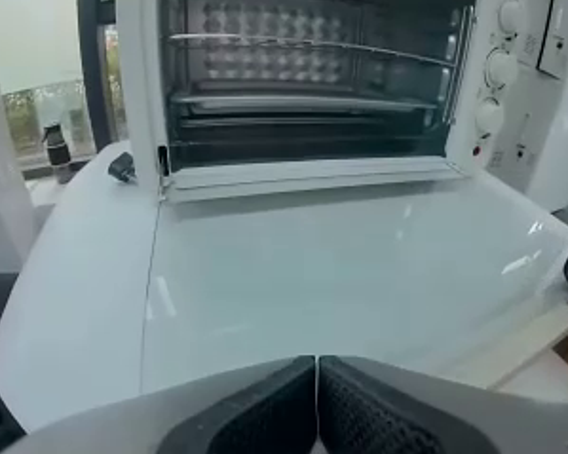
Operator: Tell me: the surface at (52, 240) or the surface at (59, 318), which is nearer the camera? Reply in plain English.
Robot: The surface at (59, 318) is in front.
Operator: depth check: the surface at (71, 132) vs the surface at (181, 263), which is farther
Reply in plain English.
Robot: The surface at (71, 132) is farther.
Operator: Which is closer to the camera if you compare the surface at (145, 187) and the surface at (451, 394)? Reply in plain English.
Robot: That's the surface at (451, 394).
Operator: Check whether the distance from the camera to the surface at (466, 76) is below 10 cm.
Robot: No
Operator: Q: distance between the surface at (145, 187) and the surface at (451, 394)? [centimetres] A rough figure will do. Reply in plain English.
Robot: About 25 cm.
